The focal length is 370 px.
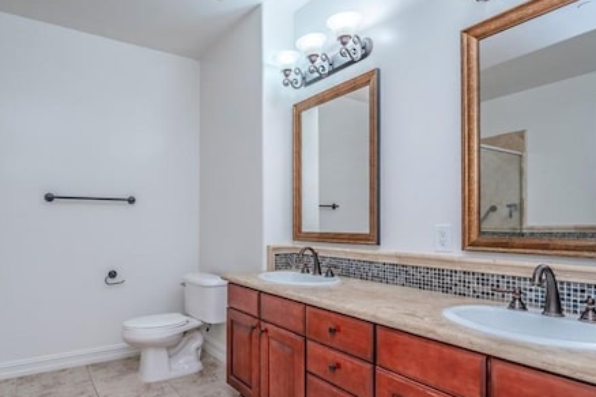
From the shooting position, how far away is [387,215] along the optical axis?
78.9 inches

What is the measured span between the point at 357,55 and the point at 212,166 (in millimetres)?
1420

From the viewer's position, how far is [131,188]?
9.34 ft

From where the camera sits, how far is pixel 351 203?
2.19m

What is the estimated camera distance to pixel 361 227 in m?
2.11

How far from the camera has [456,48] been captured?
178cm

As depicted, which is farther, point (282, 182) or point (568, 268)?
point (282, 182)

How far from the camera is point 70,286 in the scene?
98.9 inches

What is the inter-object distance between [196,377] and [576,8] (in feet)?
8.65

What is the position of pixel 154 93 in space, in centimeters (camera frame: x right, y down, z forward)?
(-119, -86, 302)

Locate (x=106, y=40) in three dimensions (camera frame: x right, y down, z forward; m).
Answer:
(-1.49, -1.22, 2.82)

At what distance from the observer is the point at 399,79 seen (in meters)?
1.99

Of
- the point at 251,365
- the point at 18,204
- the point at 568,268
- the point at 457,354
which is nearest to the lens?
the point at 457,354

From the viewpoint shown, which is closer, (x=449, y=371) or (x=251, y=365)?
(x=449, y=371)

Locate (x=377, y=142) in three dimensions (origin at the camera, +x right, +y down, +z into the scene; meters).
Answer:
(0.40, -0.28, 2.05)

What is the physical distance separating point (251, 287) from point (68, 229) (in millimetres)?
1583

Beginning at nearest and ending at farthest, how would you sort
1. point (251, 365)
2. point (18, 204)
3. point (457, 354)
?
point (457, 354), point (251, 365), point (18, 204)

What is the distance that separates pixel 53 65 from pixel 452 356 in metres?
3.00

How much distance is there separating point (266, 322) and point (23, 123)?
2.18 meters

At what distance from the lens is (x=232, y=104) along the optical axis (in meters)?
2.81

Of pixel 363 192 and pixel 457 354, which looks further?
pixel 363 192

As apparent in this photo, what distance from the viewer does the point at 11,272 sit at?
2293mm

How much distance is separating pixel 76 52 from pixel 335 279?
248cm
